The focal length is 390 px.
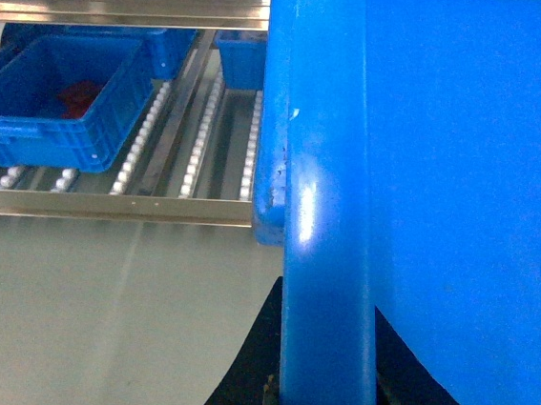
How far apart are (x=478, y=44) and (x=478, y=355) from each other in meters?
0.20

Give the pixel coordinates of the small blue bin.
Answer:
(57, 98)

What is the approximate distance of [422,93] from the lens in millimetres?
248

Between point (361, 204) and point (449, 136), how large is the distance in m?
0.20

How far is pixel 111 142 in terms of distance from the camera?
1071mm

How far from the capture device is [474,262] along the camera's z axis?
0.22m

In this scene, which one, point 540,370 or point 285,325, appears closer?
point 285,325

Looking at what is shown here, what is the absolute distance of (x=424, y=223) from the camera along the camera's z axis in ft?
0.75

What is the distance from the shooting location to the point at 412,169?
23.7cm

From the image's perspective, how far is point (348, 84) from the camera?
7.2cm

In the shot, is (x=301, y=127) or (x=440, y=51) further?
(x=440, y=51)

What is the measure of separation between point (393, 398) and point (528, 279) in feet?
0.65

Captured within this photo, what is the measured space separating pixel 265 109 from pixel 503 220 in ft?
0.68

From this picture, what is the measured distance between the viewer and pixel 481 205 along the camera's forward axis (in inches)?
9.08

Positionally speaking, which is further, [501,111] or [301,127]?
[501,111]

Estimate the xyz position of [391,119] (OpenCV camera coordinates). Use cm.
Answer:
(7.8, -5.4, 24.7)

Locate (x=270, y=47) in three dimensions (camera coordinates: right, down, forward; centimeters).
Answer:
(0.0, -3.4, 8.3)

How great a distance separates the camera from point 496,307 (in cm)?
21.3
